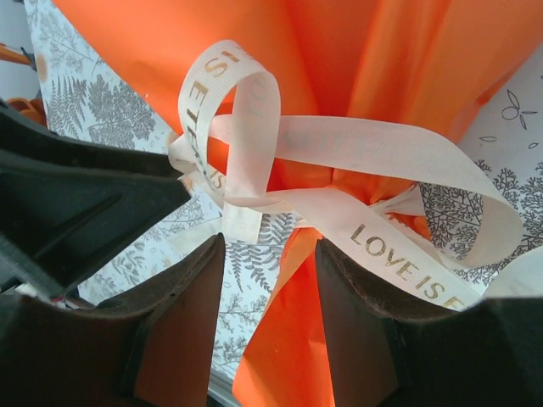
Q1. Which is more close to camera, the ribbon at column 255, row 174 or the surface at column 250, row 103? Answer in a sentence.
A1. When the ribbon at column 255, row 174 and the surface at column 250, row 103 are compared by distance to the camera, the closer is the surface at column 250, row 103.

Q2. What distance is the surface at column 131, row 30 from the camera at? Answer in a sentence.
A2. The camera sees the surface at column 131, row 30 at a depth of 14.3 cm.

Q3. If I'm looking through this camera, how far away is the paper at column 293, row 340? Answer in a sentence.
A3. Seen from the camera, the paper at column 293, row 340 lies at a depth of 19.8 cm.

Q4. Tell me the distance between the camera and the surface at column 528, row 80. Answer in a sentence.
A4. Relative to the camera, the surface at column 528, row 80 sits at a depth of 16.0 cm.

Q5. Which is at a greater distance from the camera, the surface at column 433, row 209 or the surface at column 352, row 343? Answer in a sentence.
A5. Of the two, the surface at column 433, row 209 and the surface at column 352, row 343, the farther is the surface at column 433, row 209.

Q6. Work out how far the surface at column 352, row 343 is from the paper at column 293, row 340. Answer in a sentence.
A6. The Euclidean distance from the surface at column 352, row 343 to the paper at column 293, row 340 measures 12.7 cm.

Q7. What's the distance from my viewpoint to the surface at column 524, row 179? Answer in a sentence.
A7. From the lens, the surface at column 524, row 179 is about 16.8 cm away.

